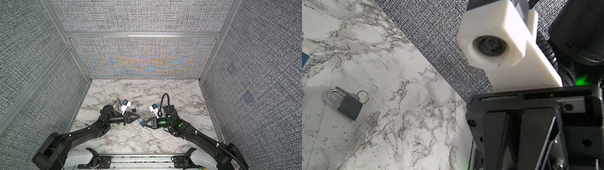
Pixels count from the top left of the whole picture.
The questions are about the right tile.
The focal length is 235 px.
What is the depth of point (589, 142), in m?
0.168
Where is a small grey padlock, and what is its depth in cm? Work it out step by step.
Location: (346, 104)
Endpoints: (330, 90), (360, 110)
Size in the image = √((360 − 330)² + (110 − 90)²) = 36 px
Actual size ≈ 5.3 cm
Depth = focal length × actual size ÷ size in the image = 235 × 5.3 ÷ 36 = 34.6 cm
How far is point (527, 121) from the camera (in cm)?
15.6
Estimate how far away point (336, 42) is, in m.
0.420
